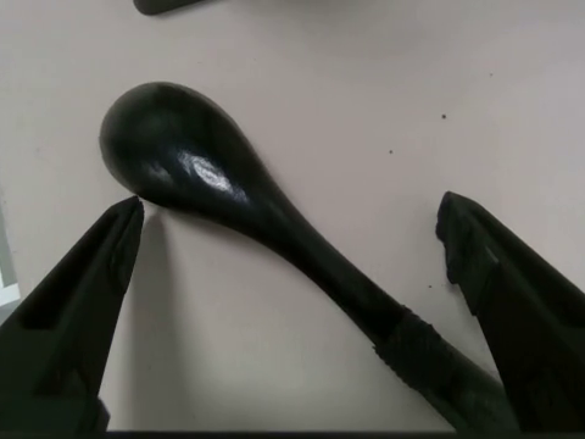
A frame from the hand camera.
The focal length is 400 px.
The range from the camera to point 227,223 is 10.5 centimetres.
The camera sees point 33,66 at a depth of 13.1 centimetres.
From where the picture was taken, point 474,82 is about 13.3 centimetres away.
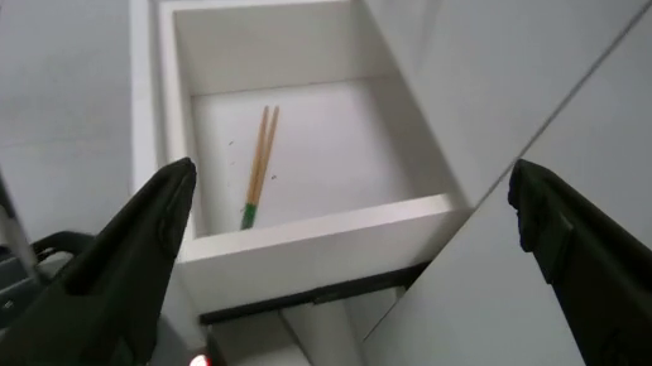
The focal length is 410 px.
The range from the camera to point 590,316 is 8.6 centimetres.
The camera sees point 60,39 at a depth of 106.3 centimetres.
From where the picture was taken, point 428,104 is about 33.5 centimetres away.
